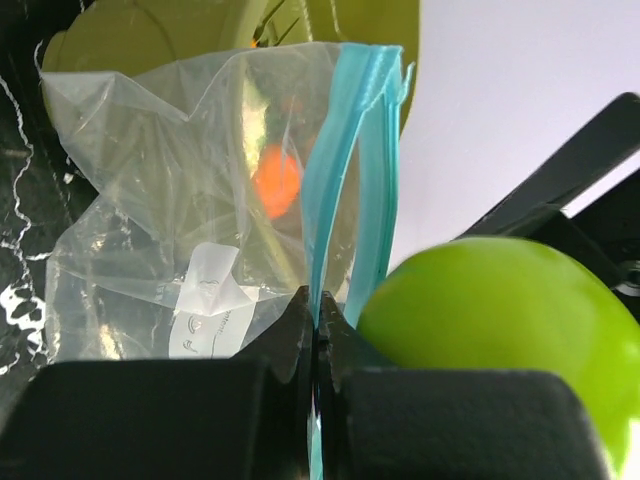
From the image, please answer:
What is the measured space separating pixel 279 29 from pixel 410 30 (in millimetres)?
154

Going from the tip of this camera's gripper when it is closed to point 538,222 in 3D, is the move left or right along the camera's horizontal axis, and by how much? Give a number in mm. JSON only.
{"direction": "right", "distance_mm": 96}

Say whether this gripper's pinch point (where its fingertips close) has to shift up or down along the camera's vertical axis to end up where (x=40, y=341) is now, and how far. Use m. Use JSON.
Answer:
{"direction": "down", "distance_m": 0.054}

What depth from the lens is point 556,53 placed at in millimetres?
593

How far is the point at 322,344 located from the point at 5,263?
266mm

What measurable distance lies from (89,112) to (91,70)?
0.03 m

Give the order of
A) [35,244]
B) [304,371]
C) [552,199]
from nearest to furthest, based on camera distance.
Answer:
[304,371] → [552,199] → [35,244]

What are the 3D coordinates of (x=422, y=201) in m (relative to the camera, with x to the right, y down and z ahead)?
(0.207, -0.087, 0.800)

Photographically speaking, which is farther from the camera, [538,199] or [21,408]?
[538,199]

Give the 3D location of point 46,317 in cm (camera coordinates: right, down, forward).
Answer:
(-20.0, 5.4, 28.0)

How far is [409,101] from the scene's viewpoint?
1.663 ft

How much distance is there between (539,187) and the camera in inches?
6.28

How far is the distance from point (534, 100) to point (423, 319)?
26.70 inches

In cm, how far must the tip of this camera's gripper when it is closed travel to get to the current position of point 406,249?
74.6

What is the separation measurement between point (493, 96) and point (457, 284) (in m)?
0.67

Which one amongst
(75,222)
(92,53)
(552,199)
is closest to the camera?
(552,199)

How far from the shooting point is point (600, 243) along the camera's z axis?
17.9cm

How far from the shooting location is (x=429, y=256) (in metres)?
0.11

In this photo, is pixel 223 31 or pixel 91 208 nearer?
pixel 223 31

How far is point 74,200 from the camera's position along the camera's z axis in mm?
291

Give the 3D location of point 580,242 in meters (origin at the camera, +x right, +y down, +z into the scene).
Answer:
(0.118, -0.001, 0.176)

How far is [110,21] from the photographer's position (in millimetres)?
222

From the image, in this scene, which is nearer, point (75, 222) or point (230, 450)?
point (230, 450)

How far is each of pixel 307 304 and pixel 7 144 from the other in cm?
24.2

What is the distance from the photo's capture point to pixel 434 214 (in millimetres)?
804

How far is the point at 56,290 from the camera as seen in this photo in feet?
0.95

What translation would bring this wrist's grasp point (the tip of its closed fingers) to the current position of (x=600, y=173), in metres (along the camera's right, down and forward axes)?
(0.116, -0.048, 0.008)
